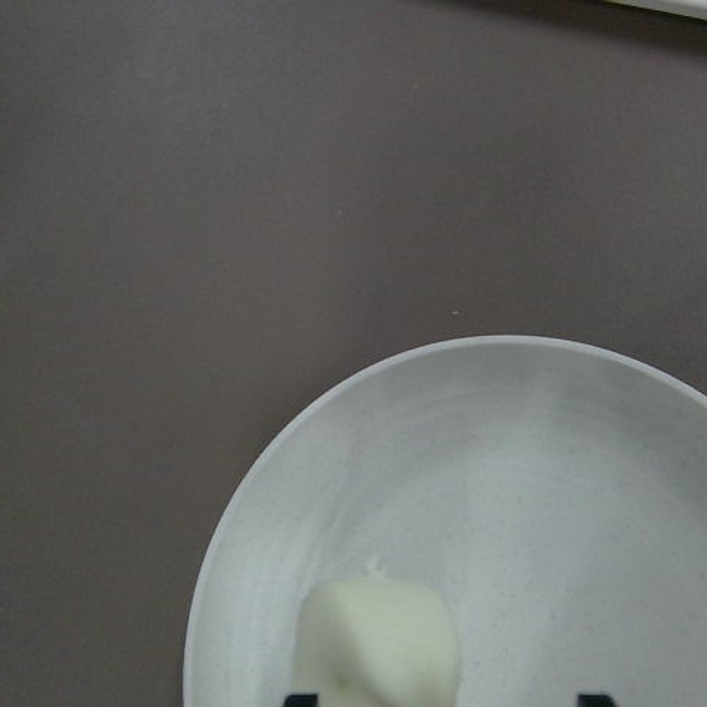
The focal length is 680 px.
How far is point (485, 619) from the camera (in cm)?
22.2
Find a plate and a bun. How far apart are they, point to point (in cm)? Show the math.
Plate: pixel (576, 485), depth ≈ 22.5 cm
Bun: pixel (377, 645), depth ≈ 21.5 cm
Difference across the image ≈ 8.2 cm
Depth difference = 22.5 - 21.5 = 1.0 cm
Total distance = √(difference across the image² + depth difference²) = √(8.2² + 1.0²) = 8.3 cm
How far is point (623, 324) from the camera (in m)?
0.24
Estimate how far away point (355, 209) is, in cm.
28.1
